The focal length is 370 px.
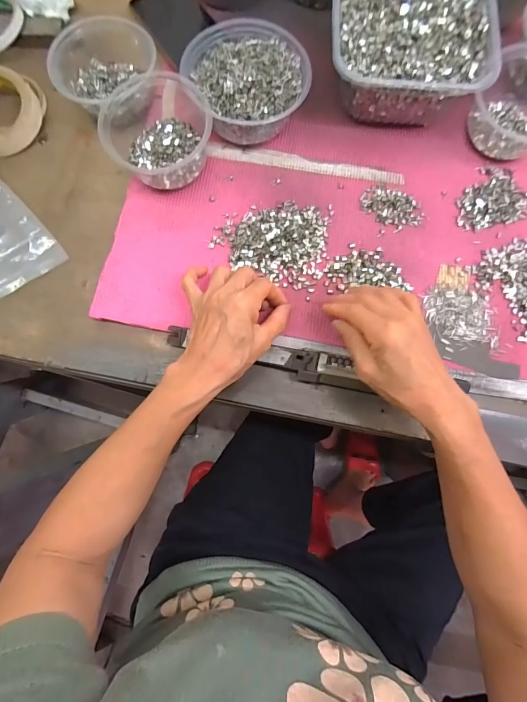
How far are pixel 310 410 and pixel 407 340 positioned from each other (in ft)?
0.441

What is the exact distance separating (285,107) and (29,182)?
30.5 cm

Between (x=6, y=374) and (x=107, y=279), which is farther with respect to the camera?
(x=6, y=374)

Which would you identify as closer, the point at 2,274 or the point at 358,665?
the point at 358,665

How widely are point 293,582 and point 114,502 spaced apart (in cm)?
23.1

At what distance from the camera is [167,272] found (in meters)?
0.403

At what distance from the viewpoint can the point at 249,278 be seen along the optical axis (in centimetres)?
36.4

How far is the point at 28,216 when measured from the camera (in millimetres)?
416

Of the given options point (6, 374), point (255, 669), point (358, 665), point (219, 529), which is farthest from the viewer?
point (6, 374)

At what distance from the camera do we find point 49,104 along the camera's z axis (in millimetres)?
454

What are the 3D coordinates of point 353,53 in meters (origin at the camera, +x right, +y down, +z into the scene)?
(0.095, -0.312, 0.383)

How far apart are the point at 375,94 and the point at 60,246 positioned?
388mm

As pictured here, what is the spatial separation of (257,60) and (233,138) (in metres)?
0.078

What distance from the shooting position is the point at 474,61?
1.281ft

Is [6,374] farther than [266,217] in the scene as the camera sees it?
Yes

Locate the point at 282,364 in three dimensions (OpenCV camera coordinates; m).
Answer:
(0.020, 0.014, 0.376)

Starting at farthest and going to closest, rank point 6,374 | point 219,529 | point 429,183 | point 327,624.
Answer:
point 6,374 → point 219,529 → point 429,183 → point 327,624

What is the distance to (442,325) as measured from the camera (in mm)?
398

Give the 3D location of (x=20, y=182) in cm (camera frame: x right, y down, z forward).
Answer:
(-28.3, -19.6, 42.6)

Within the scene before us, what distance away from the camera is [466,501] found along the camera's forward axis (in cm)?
30.0

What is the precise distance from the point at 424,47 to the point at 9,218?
49.2 centimetres

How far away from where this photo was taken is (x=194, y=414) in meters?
0.331

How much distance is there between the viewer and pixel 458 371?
15.19 inches
